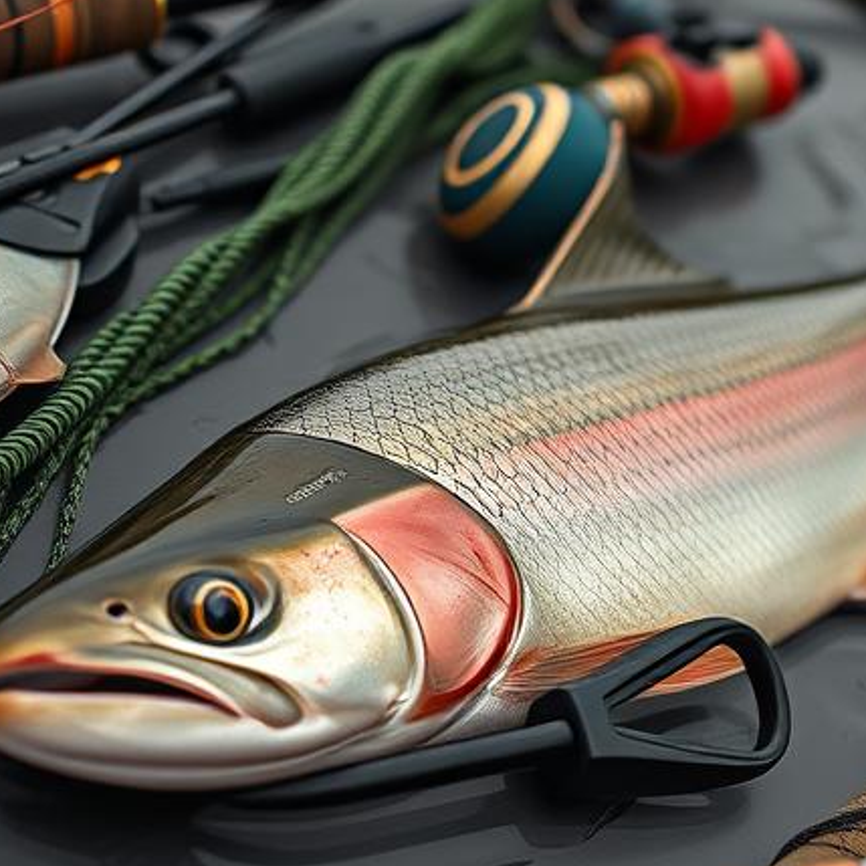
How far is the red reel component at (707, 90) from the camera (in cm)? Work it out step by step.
Edge pixels: (589, 88), (818, 76)
Physical span ≈ 7.2 cm
Span in pixels = √((818 - 589)² + (88 - 76)²) = 229 px
Focal length ≈ 1670 px
Depth = focal length · physical span / span in pixels = 1670 · 7.2 / 229 = 52.5 cm
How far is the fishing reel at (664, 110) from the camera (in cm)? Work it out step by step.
Edge pixels: (442, 230), (777, 30)
Physical span ≈ 10.5 cm
Span in pixels = √((777 - 442)² + (230 - 30)²) = 390 px
Depth = focal length · physical span / span in pixels = 1670 · 10.5 / 390 = 45.0 cm
